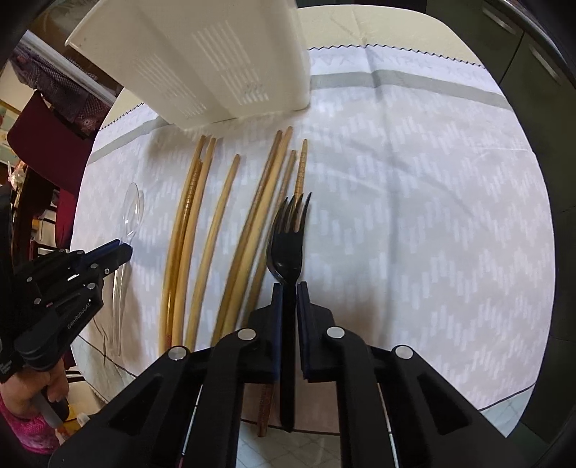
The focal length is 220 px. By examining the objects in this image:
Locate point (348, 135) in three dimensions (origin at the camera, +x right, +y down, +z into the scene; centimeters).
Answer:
(4.5, -7.4, 14.4)

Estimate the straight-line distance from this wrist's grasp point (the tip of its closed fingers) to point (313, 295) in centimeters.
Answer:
1.6

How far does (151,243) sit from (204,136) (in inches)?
4.23

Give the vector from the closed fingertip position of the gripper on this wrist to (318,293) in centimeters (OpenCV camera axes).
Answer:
(1.9, -0.2, 0.3)

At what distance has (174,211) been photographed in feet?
0.562

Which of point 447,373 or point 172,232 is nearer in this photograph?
point 447,373

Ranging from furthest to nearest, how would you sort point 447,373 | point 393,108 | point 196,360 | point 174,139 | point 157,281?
point 174,139 → point 157,281 → point 393,108 → point 447,373 → point 196,360

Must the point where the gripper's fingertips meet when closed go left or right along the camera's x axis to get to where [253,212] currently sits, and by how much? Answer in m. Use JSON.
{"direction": "left", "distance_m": 0.023}

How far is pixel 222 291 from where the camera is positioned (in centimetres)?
14.8

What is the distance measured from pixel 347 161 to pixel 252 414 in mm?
197

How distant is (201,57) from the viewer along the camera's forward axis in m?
0.097

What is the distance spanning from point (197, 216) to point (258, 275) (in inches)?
2.68

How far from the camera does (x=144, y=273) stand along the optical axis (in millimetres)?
170

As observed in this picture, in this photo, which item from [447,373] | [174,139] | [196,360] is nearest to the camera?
[196,360]

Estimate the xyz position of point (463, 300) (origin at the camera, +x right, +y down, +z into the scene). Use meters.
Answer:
(0.117, 0.041, 0.107)

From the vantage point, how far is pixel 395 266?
0.404ft

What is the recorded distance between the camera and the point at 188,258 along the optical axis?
6.21 inches

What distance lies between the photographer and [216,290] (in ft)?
0.490

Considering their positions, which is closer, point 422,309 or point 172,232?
point 422,309

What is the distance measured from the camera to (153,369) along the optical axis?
0.183 ft

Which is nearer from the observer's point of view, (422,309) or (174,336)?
(422,309)

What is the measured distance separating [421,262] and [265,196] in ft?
0.366

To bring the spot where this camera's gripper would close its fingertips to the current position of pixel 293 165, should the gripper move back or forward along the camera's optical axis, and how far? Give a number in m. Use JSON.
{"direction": "forward", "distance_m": 0.021}

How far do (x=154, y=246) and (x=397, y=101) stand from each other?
23.9cm

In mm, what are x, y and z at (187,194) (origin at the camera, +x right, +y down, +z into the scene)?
(-81, -35, 168)

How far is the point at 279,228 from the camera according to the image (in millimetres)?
137

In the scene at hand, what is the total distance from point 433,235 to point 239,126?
0.559 feet
